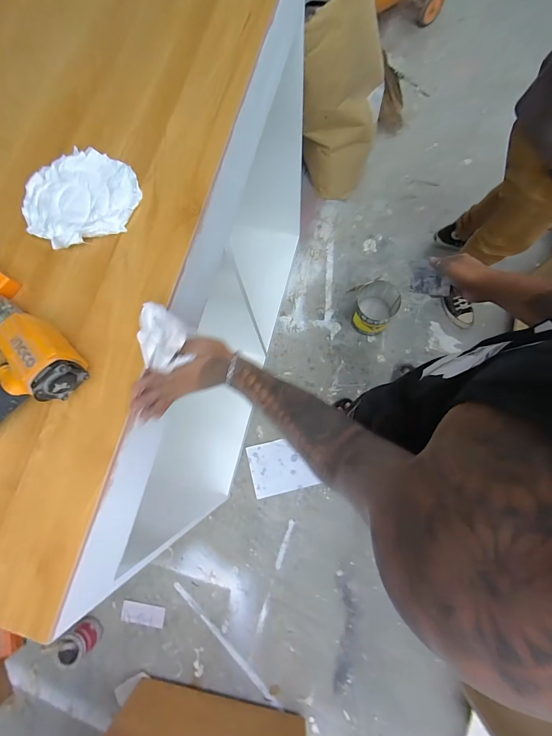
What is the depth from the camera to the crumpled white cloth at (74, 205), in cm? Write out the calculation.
Opposite edges: (22, 199), (142, 199)
Actual span parallel to the image plane ≈ 17.6 cm
Apparent span = 142 - 22 = 120 px
Focal length ≈ 330 px
Depth = focal length × actual span / apparent span = 330 × 17.6 / 120 = 48.4 cm
